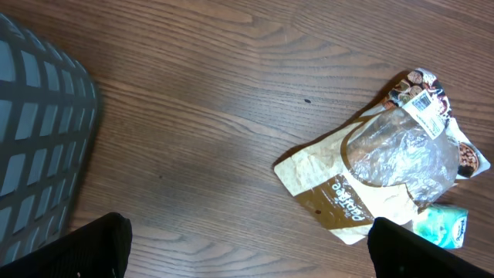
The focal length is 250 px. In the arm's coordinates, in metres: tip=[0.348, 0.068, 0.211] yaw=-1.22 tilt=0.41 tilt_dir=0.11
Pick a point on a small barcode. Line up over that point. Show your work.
Small barcode: at (421, 103)
Spot straight below the gripper: (229, 157)
Offset right in the image ≈ 0.219 m
Offset up in the image ≈ 0.067 m
Image right, in the arm's axes = (cos(yaw), sin(yaw)) = (cos(-1.22), sin(-1.22)) = (0.344, -0.939)
Image up, in the arm's axes = (-sin(yaw), cos(yaw)) = (0.939, 0.344)
Move = offset right × image right + offset up × image up = 0.219 × (0.344, -0.939) + 0.067 × (0.939, 0.344) = (0.138, -0.183) m
New position = tip + move = (0.348, 0.068) + (0.138, -0.183) = (0.486, -0.115) m
Length of the move = √(0.138² + (-0.183)²) = 0.229 m
Lined up to begin with (within 0.02 m)? 0.229 ≥ 0.02, so no
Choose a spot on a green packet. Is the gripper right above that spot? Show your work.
Green packet: at (440, 224)
Spot straight below the gripper: (229, 157)
Offset right in the image ≈ 0.266 m
Offset up in the image ≈ -0.083 m
Image right, in the arm's axes = (cos(yaw), sin(yaw)) = (cos(-1.22), sin(-1.22)) = (0.344, -0.939)
Image up, in the arm's axes = (-sin(yaw), cos(yaw)) = (0.939, 0.344)
Move = offset right × image right + offset up × image up = 0.266 × (0.344, -0.939) + (-0.083) × (0.939, 0.344) = (0.014, -0.278) m
New position = tip + move = (0.348, 0.068) + (0.014, -0.278) = (0.362, -0.210) m
Length of the move = √(0.014² + (-0.278)²) = 0.278 m
Lined up (within 0.02 m)? 0.278 ≥ 0.02, so no
